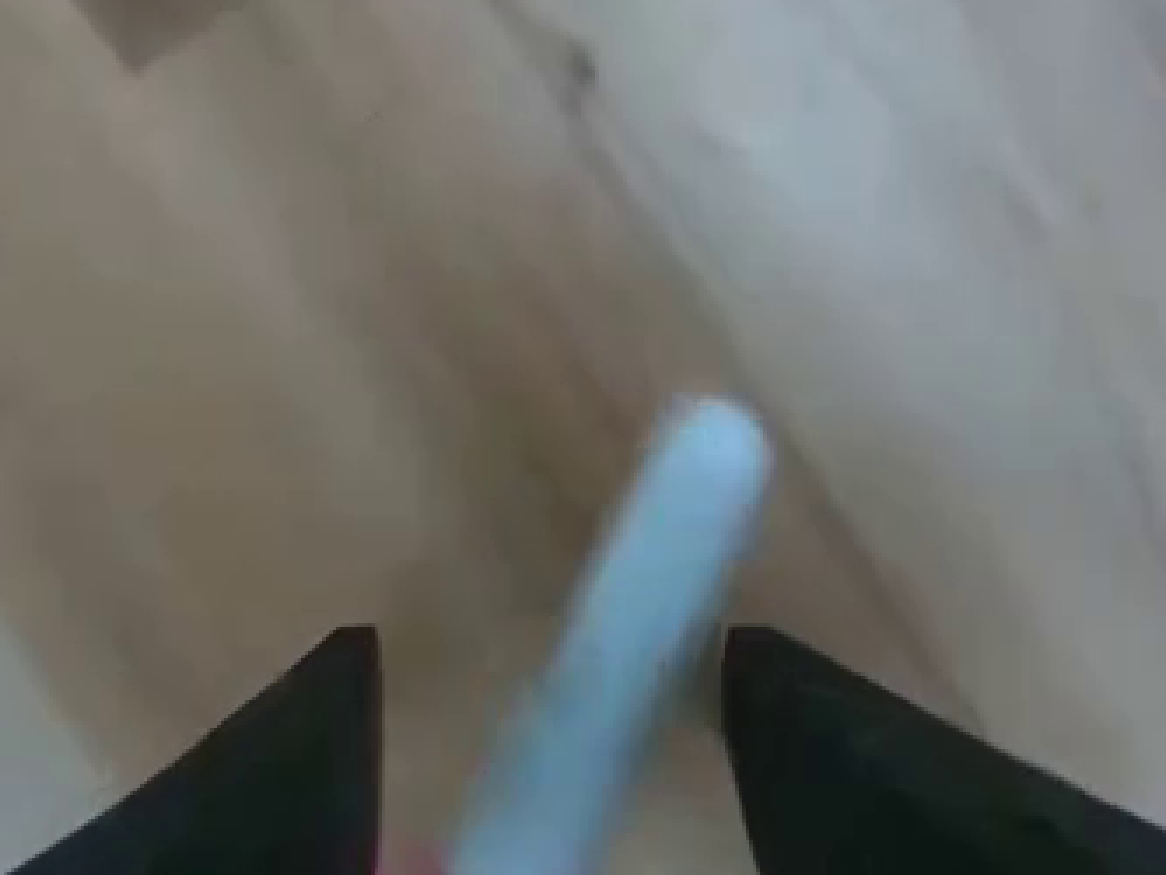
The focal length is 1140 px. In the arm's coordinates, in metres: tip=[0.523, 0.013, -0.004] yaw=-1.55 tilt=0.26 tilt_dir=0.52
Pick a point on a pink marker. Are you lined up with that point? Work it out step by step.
Pink marker: pixel (590, 705)
Where the gripper would land: (556, 658)
Offset right in the picture ≈ 0.003 m
Offset up in the picture ≈ -0.004 m
Picture right, in the arm's axes = (cos(yaw), sin(yaw)) = (cos(-1.55), sin(-1.55)) = (0.021, -1.000)
Picture up, in the arm's axes = (-sin(yaw), cos(yaw)) = (1.000, 0.021)
Move = offset right × picture right + offset up × picture up = 0.003 × (0.021, -1.000) + (-0.004) × (1.000, 0.021) = (-0.004, -0.003) m
New position = tip + move = (0.523, 0.013) + (-0.004, -0.003) = (0.519, 0.010) m
Distance to move = √((-0.004)² + (-0.003)²) = 0.005 m
Lined up (within 0.02 m)? 0.005 < 0.02, so yes
